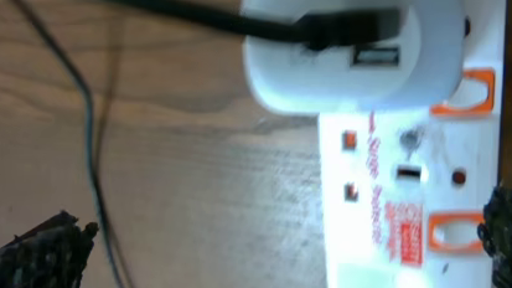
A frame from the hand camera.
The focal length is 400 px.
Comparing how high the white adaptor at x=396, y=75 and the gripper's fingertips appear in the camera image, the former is higher.
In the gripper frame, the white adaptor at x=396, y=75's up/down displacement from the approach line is 2.7cm up.
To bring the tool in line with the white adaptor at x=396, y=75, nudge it right.
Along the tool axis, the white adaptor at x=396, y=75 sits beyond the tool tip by 3.3cm.
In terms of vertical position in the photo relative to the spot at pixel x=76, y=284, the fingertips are further up.
